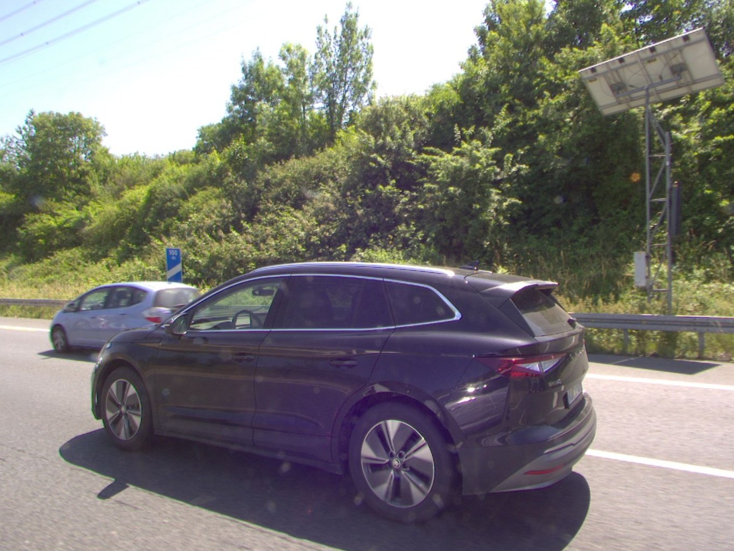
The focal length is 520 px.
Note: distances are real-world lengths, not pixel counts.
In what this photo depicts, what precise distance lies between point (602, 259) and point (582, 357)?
1356cm

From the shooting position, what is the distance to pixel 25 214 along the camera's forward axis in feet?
135

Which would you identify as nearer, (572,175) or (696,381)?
(696,381)

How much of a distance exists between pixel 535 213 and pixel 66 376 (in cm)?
1429

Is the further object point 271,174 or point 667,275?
point 271,174

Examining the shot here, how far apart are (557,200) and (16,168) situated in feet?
146

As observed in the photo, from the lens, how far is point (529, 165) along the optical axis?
58.8ft

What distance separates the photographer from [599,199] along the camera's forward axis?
1712 centimetres

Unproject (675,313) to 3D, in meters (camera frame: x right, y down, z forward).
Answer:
(7.06, 0.84, 12.05)

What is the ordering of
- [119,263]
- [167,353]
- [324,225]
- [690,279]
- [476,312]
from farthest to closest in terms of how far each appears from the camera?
1. [119,263]
2. [324,225]
3. [690,279]
4. [167,353]
5. [476,312]

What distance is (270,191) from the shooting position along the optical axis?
24269mm

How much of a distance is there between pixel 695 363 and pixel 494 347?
8.57 m

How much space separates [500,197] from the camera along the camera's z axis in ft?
56.6

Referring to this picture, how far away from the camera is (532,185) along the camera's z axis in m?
17.5

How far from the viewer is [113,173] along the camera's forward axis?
3941 cm

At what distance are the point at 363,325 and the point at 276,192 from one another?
2011 cm

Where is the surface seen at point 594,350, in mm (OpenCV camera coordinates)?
(1548, 493, 3579)

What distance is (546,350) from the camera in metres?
2.96

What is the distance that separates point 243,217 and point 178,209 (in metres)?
5.71

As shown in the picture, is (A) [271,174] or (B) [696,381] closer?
(B) [696,381]

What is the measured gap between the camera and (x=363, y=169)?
69.2 feet

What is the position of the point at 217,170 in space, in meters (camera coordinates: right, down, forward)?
(-7.90, -5.31, 27.69)

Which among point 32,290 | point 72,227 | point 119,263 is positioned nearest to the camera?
point 32,290
